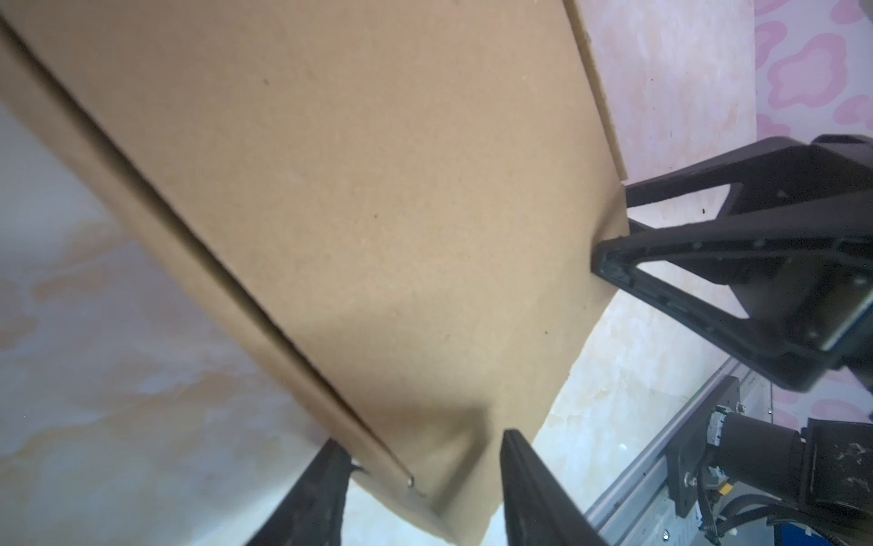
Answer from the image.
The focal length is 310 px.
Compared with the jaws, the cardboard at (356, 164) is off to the left.
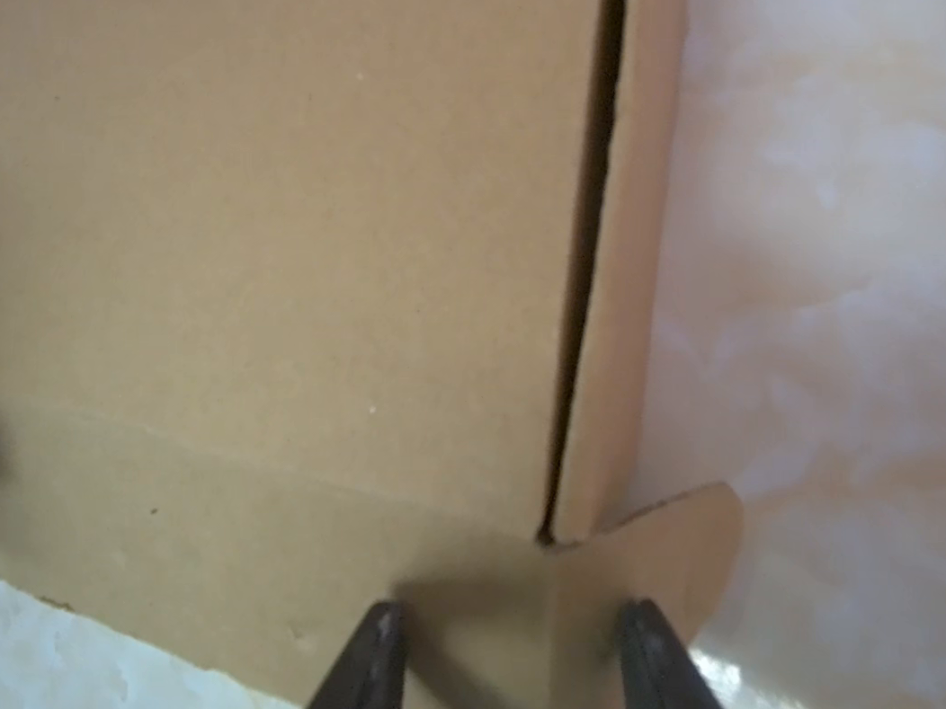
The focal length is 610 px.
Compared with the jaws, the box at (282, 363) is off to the left.
